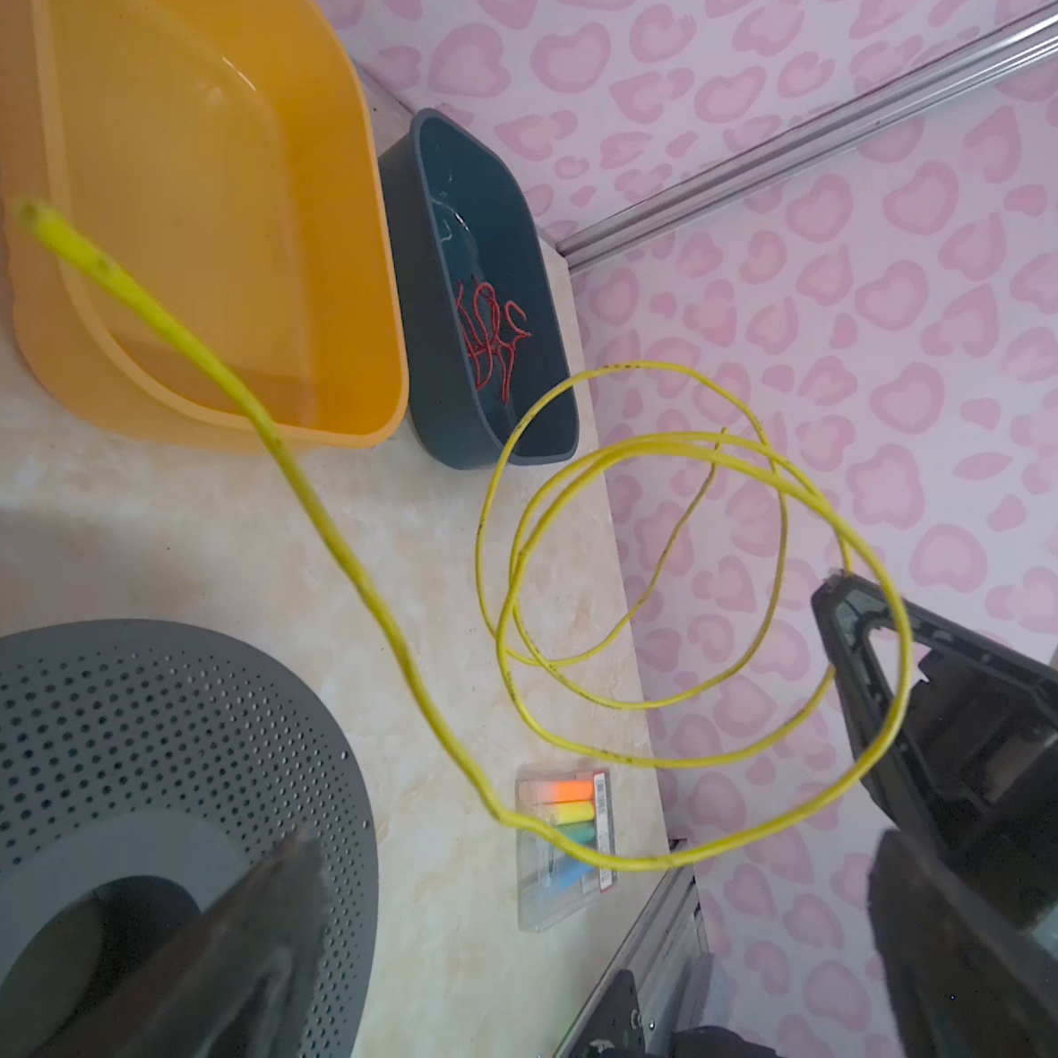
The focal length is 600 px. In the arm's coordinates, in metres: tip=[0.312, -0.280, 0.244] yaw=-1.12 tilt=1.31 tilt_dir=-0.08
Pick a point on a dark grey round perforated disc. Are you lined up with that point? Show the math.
Dark grey round perforated disc: pixel (62, 761)
Spot straight below the gripper: (21, 882)
Error right in the picture ≈ -0.002 m
Error up in the picture ≈ 0.029 m
Picture right, in the arm's axes = (cos(yaw), sin(yaw)) = (cos(-1.12), sin(-1.12)) = (0.436, -0.900)
Picture up, in the arm's axes = (-sin(yaw), cos(yaw)) = (0.900, 0.436)
Move = error right · picture right + error up · picture up = -0.002 · (0.436, -0.900) + 0.029 · (0.900, 0.436) = (0.025, 0.014) m
New position = tip + move = (0.312, -0.280) + (0.025, 0.014) = (0.337, -0.266) m
Length of the move = √(0.025² + 0.014²) = 0.029 m
Lined up (within 0.02 m)? 0.029 ≥ 0.02, so no
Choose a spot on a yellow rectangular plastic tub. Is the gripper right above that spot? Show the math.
Yellow rectangular plastic tub: pixel (181, 115)
Spot straight below the gripper: (21, 882)
Error right in the picture ≈ -0.035 m, after correcting for the viewing angle (in raw pixels, the point is right of the landing spot)
Error up in the picture ≈ 0.329 m
Picture right, in the arm's axes = (cos(yaw), sin(yaw)) = (cos(-1.12), sin(-1.12)) = (0.436, -0.900)
Picture up, in the arm's axes = (-sin(yaw), cos(yaw)) = (0.900, 0.436)
Move = error right · picture right + error up · picture up = -0.035 · (0.436, -0.900) + 0.329 · (0.900, 0.436) = (0.281, 0.175) m
New position = tip + move = (0.312, -0.280) + (0.281, 0.175) = (0.593, -0.105) m
Length of the move = √(0.281² + 0.175²) = 0.331 m
Lined up (within 0.02 m)? 0.331 ≥ 0.02, so no
